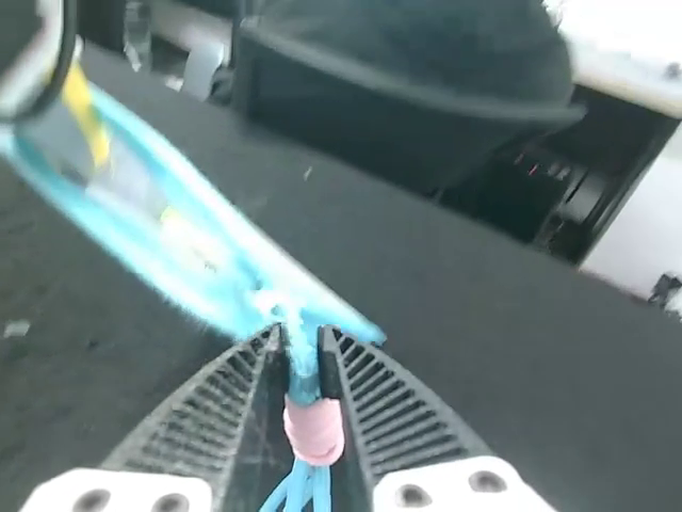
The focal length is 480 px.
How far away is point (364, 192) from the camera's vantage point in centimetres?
47.1

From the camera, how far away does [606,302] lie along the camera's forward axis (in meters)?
0.414

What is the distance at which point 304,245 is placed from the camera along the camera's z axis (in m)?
0.389

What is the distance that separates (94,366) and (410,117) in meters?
0.423

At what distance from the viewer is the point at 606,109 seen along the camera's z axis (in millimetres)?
1347

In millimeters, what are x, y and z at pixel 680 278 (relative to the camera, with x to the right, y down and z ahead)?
(982, 78, 1374)

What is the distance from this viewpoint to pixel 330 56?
21.21 inches

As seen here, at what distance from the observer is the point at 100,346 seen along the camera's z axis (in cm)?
27.8

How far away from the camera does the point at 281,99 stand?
0.557 metres

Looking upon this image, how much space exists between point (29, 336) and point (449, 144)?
0.479m

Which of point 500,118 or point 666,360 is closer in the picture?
point 666,360

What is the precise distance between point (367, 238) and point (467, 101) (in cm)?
24.7

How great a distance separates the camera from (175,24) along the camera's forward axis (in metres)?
1.830

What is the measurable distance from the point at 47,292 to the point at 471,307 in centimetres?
29.3

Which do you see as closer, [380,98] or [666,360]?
[666,360]

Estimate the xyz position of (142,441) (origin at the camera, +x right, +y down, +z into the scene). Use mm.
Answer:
(-34, 34, 86)

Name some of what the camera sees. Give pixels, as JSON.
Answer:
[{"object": "blue zipper pull cord", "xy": [304, 368]}]
